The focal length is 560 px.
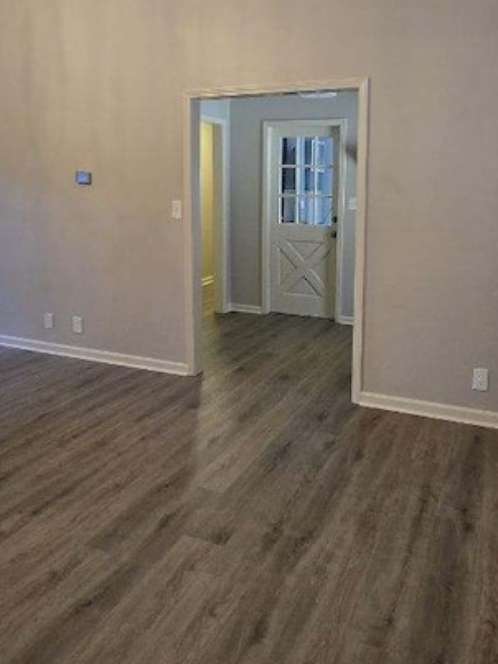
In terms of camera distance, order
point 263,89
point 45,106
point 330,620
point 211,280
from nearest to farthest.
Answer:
1. point 330,620
2. point 263,89
3. point 45,106
4. point 211,280

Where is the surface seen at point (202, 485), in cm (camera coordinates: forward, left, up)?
(281, 21, -69)

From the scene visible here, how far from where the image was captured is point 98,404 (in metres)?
3.77

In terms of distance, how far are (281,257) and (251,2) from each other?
2.86 metres

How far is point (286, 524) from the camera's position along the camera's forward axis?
2486mm

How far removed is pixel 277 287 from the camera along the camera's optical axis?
5.95 meters

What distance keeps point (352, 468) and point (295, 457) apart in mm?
299

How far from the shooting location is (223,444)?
10.5 ft

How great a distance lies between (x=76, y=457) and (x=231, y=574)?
125 cm

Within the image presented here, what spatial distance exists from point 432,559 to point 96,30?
3.83 metres

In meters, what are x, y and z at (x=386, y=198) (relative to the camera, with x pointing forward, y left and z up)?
(3.27, -0.84, 0.82)

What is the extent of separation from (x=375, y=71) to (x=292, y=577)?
8.67 ft

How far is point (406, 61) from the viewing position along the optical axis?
9.89ft

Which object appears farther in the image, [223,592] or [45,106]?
[45,106]

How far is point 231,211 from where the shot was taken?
593 centimetres

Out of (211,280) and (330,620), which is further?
(211,280)

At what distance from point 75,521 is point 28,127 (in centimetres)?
311

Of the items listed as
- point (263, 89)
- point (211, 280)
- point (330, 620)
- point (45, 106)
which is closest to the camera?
point (330, 620)

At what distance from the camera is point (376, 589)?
212cm

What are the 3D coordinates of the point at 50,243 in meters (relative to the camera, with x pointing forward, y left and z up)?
(4.51, 1.55, 0.74)

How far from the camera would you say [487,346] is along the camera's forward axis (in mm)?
3235

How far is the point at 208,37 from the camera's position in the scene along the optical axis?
3485 millimetres
